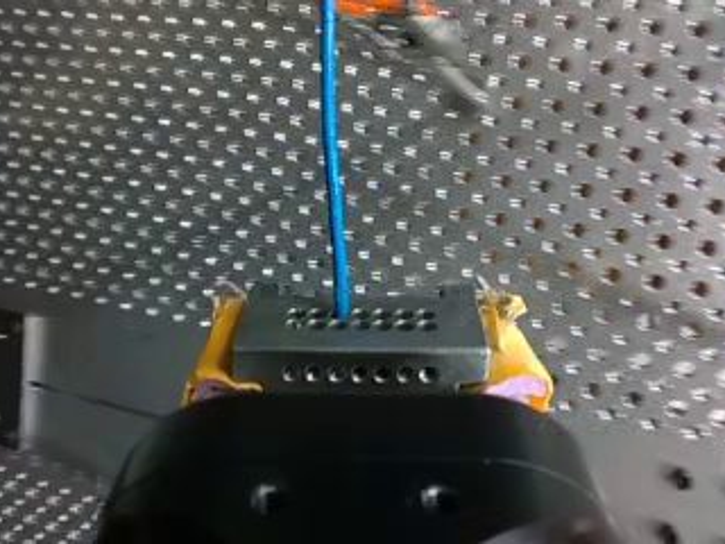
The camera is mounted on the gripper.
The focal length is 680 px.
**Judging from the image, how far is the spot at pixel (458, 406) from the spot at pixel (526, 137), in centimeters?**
29.1 centimeters

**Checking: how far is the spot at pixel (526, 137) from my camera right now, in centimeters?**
35.4 centimeters

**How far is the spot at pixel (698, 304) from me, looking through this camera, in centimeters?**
34.1 centimeters

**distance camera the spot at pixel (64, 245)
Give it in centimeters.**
47.0 centimeters

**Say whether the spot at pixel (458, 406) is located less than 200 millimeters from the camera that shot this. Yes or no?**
Yes

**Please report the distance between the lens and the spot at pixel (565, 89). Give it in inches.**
13.7 inches

